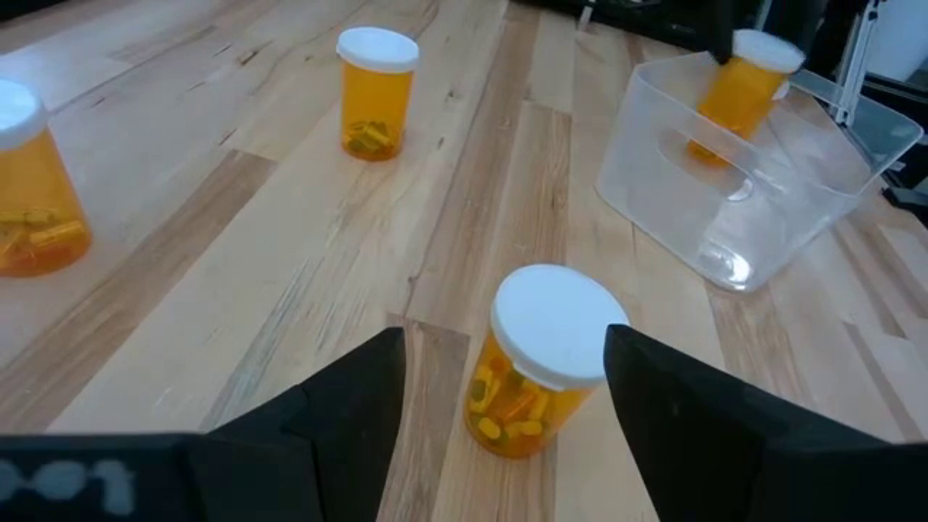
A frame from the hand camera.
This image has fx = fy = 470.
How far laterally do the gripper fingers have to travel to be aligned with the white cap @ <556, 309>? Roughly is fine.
2 centimeters to the right
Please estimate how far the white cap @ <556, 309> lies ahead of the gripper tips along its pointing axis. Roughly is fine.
approx. 4 centimeters
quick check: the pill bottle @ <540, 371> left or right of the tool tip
right
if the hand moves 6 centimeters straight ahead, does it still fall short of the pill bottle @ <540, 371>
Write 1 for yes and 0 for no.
0
